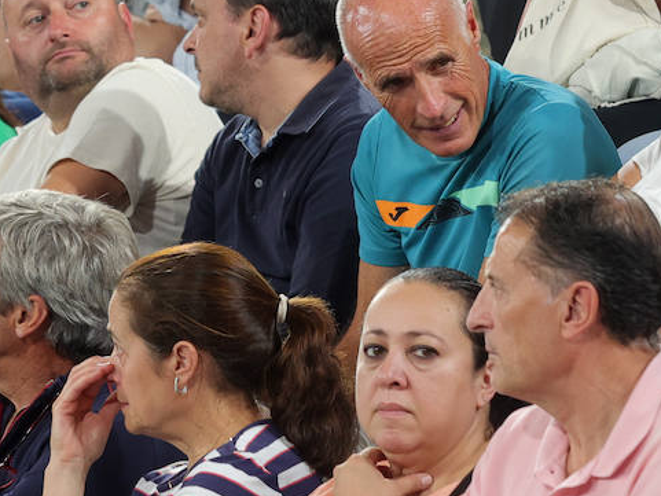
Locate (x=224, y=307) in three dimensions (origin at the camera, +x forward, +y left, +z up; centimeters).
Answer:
(609, 14, -8)

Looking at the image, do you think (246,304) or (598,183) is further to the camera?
(246,304)

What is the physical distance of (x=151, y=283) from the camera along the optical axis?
240 inches

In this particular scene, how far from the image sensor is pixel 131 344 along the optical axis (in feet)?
19.9

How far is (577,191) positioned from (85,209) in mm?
2081

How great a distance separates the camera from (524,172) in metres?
6.41

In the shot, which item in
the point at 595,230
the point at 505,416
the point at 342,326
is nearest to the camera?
the point at 595,230

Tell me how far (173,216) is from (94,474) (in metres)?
1.86

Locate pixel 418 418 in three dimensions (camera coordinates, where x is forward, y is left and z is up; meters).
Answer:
(5.43, -0.10, -0.20)

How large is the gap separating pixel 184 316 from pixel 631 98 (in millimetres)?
1989

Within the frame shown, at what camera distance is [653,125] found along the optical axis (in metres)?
7.80

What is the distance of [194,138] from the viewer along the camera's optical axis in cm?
831

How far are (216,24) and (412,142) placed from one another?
901mm

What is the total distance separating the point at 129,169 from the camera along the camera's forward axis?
810cm

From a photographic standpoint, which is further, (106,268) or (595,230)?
(106,268)

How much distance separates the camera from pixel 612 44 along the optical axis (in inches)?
309

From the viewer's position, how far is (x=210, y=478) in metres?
5.84

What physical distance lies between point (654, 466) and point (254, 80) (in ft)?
9.76

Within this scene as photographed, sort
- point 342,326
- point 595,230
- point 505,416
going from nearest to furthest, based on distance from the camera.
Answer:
point 595,230, point 505,416, point 342,326

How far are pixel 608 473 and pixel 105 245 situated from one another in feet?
7.72

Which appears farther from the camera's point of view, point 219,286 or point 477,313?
point 219,286

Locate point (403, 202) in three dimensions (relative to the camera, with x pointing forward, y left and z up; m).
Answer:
(6.69, -0.11, 0.07)

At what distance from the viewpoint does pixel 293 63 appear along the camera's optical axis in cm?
759
